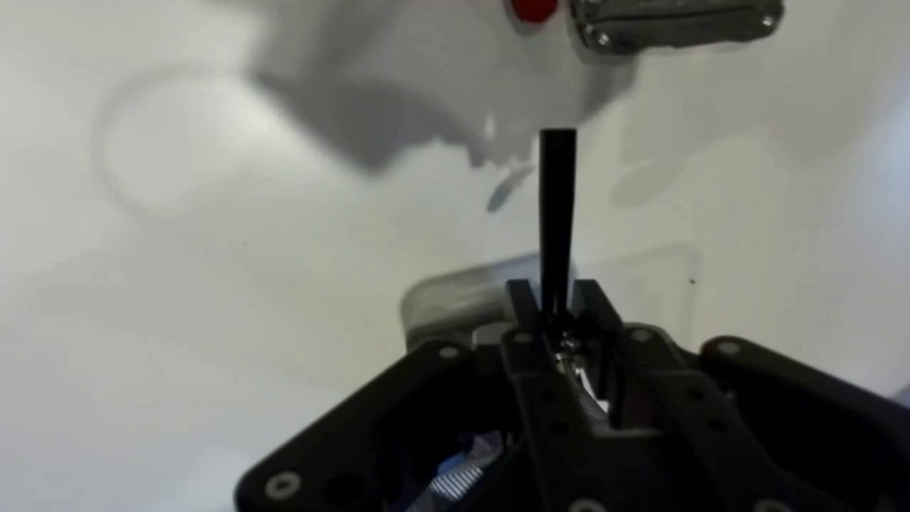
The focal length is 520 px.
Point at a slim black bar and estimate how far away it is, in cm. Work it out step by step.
Position in the image: (557, 212)
Opposite edges: (555, 315), (558, 129)
Size in the image = sqrt((558 - 555)^2 + (315 - 129)^2) = 186 px
Actual size ≈ 5.6 cm
Depth = focal length * actual size / size in the image = 520 * 5.6 / 186 = 15.7 cm
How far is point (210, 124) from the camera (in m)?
0.23
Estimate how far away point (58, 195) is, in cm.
22.7
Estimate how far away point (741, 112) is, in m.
0.28
